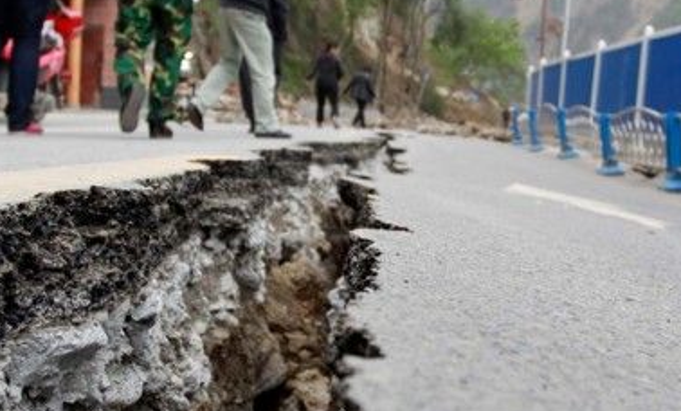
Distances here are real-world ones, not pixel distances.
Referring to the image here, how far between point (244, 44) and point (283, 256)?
313 centimetres

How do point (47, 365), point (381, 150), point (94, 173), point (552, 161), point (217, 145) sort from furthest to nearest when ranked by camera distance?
point (552, 161) > point (381, 150) > point (217, 145) > point (94, 173) > point (47, 365)

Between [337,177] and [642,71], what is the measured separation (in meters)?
6.84

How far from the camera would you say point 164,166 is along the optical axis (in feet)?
8.92

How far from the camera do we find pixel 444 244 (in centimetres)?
238

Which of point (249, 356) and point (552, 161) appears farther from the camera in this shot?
point (552, 161)

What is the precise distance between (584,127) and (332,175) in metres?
7.85

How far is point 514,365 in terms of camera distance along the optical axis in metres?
1.20

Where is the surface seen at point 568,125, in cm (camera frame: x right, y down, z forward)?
(301, -107, 1211)

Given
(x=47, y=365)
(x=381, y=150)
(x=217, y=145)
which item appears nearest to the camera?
(x=47, y=365)

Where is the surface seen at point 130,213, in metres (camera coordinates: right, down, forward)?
(-0.49, 0.02, 2.04)

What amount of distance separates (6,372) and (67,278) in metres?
0.28

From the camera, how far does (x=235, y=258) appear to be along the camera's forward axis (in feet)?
8.52

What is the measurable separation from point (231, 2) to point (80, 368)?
179 inches

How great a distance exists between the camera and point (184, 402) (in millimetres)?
1945

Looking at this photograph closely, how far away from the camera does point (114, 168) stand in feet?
8.37

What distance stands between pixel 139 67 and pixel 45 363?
3699 millimetres

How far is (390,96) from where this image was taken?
35839mm

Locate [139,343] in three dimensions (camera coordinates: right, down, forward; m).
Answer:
(-0.42, 0.29, 1.85)

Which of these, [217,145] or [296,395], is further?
[217,145]

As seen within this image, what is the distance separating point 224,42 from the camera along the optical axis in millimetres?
6382

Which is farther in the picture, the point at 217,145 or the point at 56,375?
the point at 217,145

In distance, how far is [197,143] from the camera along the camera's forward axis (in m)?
4.81
